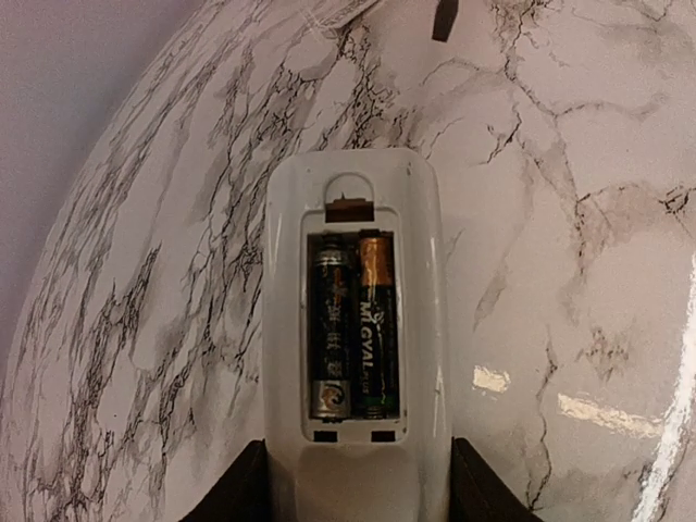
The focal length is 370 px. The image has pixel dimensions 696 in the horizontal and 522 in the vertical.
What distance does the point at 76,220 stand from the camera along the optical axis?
32.3cm

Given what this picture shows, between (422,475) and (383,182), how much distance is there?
0.074 m

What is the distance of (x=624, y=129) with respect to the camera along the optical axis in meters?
0.109

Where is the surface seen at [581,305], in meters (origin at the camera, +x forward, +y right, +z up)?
(0.099, 0.070, -0.011)

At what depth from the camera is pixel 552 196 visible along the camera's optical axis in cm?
11.5

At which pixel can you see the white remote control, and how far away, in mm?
(355,479), 76 mm

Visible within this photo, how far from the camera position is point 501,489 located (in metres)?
0.064

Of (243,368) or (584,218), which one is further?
(243,368)

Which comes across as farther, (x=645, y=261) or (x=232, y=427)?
(x=232, y=427)

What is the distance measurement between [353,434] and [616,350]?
8.0 cm

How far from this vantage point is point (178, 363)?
166 mm

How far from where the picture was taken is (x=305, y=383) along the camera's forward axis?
0.083 meters

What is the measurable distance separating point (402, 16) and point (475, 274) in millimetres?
176

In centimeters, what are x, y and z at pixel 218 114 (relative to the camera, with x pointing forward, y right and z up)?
(24.0, -10.0, 11.2)

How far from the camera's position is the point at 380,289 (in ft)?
0.293

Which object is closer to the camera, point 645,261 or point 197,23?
point 645,261

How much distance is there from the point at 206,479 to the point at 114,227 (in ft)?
0.723

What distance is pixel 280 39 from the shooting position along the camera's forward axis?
0.248 meters
